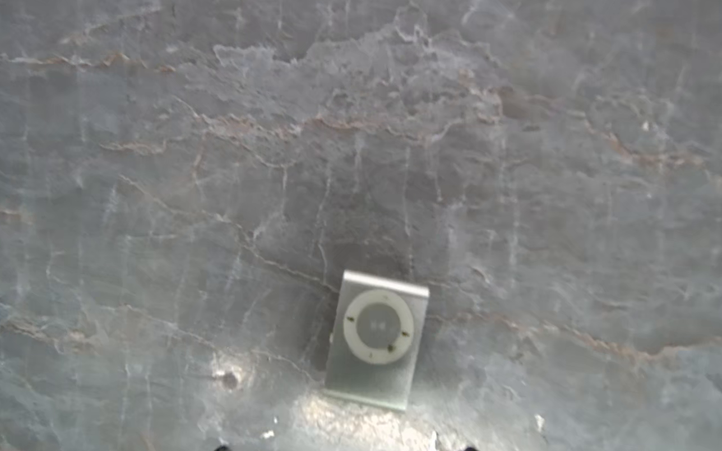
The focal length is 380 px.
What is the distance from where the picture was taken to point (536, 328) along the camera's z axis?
0.132 meters

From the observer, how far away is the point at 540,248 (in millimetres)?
131

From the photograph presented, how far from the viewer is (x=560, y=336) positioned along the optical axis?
133mm

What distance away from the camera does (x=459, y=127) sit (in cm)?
12.9

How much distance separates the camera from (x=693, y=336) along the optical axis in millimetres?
134

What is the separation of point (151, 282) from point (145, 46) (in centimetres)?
7.5

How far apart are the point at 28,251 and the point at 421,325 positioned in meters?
0.138

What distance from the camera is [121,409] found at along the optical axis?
0.427 feet

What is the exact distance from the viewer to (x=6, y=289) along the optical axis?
0.419 feet

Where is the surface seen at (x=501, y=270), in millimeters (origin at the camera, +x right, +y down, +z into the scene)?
(48, 15, 131)

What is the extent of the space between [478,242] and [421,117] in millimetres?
44

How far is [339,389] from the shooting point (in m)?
0.120

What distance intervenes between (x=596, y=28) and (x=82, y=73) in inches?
6.69

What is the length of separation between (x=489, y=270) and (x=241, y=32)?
112 mm

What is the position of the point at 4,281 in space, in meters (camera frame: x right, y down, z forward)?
(-0.127, 0.019, 0.128)

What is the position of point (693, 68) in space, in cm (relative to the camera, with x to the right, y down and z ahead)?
(10.8, -4.7, 13.0)

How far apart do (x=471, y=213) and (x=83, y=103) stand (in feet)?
0.447

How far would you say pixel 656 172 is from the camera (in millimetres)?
131
